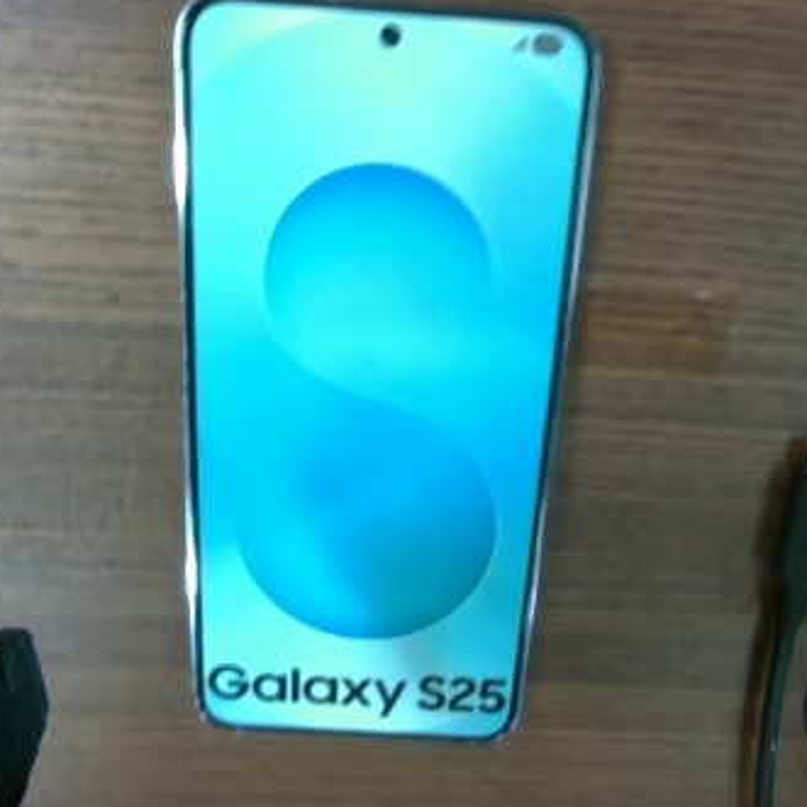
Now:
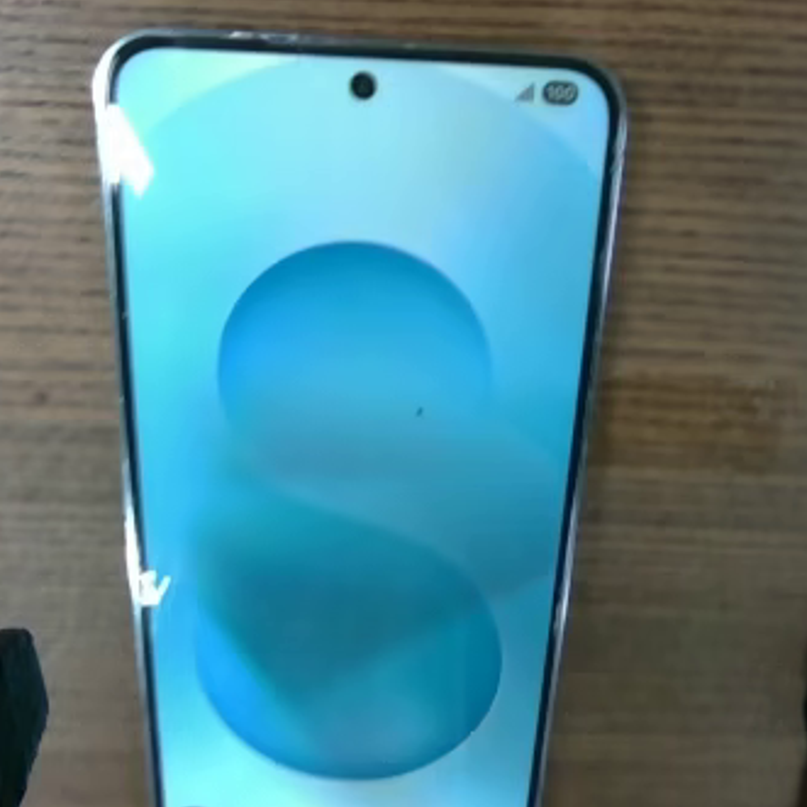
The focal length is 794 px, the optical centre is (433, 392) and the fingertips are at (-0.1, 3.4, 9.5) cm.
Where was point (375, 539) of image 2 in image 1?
[393, 420]
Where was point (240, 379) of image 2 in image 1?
[285, 280]
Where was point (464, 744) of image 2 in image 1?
[462, 607]
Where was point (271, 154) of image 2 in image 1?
[315, 91]
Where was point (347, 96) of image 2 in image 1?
[377, 44]
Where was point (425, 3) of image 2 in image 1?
out of view
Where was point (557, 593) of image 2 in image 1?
[542, 471]
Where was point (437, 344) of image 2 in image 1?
[447, 253]
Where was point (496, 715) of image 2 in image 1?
[489, 580]
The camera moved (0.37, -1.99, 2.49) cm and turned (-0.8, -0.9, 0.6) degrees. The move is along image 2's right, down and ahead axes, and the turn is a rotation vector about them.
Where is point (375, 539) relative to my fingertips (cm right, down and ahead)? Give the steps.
In image 1: (393, 420)
Lens distortion: small
With the camera's turn undone = (393, 420) rotated by (0.8, 0.9, -0.6) degrees = (406, 409)
Shift in y = 409 - 539 = -130 px
Pixels from centre = 409 - 392 = 17 px
Depth = (focal length * move down - pixels from centre * move ahead) / shift = (794 * (-1.99) - 17 * 2.49) / (-130) = (-1580.06 - 42.33) / (-130) = -1622.39 / (-130) = 12.5 cm
Right of the camera = (x - centre x) * depth / focal length = (375 - 433) * 12.5 / 794 = -0.9 cm
Down from the camera = (y - centre y) * depth / focal length = (539 - 392) * 12.5 / 794 = 2.3 cm
From the fingertips = (right, down, depth) - fingertips = (-0.9, 2.3, 12.5) - (-0.1, 3.4, 9.5) = (-0.8, -1.1, 3.0) cm
If I closed now, would that point be between the fingertips? no
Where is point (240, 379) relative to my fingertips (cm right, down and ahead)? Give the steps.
In image 1: (285, 280)
Lens distortion: small
With the camera's turn undone = (285, 280) rotated by (0.8, 0.9, -0.6) degrees = (296, 270)
Shift in y = 270 - 379 = -109 px
Pixels from centre = 270 - 392 = -122 px
Depth = (focal length * move down - pixels from centre * move ahead) / shift = (794 * (-1.99) - (-122) * 2.49) / (-109) = (-1580.06 - (-303.78)) / (-109) = -1276.28 / (-109) = 11.7 cm
Right of the camera = (x - centre x) * depth / focal length = (240 - 433) * 11.7 / 794 = -2.8 cm
Down from the camera = (y - centre y) * depth / focal length = (379 - 392) * 11.7 / 794 = -0.2 cm
From the fingertips = (right, down, depth) - fingertips = (-2.8, -0.2, 11.7) - (-0.1, 3.4, 9.5) = (-2.7, -3.6, 2.2) cm
If I closed now, would that point be between the fingertips? no
